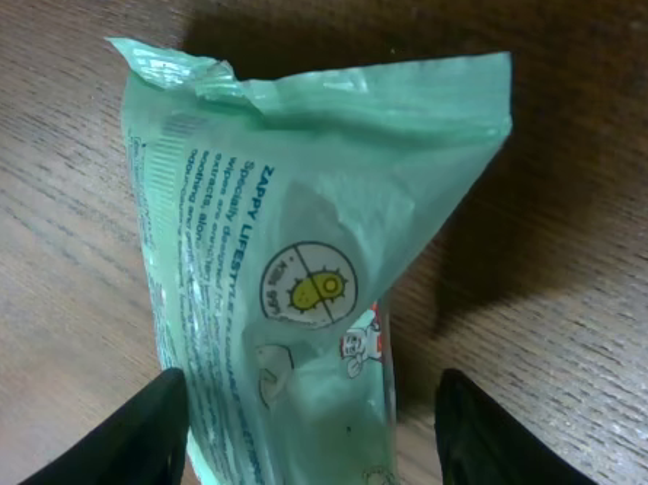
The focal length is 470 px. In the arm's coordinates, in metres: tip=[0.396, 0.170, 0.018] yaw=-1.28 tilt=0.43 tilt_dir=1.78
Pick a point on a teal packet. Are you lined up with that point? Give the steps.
Teal packet: at (306, 171)
Going straight down, the gripper lands at: (306, 394)
Error right in the image: about 0.001 m
Error up in the image: about 0.048 m
Image right, in the arm's axes = (cos(yaw), sin(yaw)) = (cos(-1.28), sin(-1.28)) = (0.287, -0.958)
Image up, in the arm's axes = (-sin(yaw), cos(yaw)) = (0.958, 0.287)
Move = error right * image right + error up * image up = 0.001 * (0.287, -0.958) + 0.048 * (0.958, 0.287) = (0.046, 0.013) m
New position = tip + move = (0.396, 0.170) + (0.046, 0.013) = (0.442, 0.183) m
Distance to move = sqrt(0.046^2 + 0.013^2) = 0.048 m
Lined up (within 0.02 m)? 0.048 >= 0.02, so no
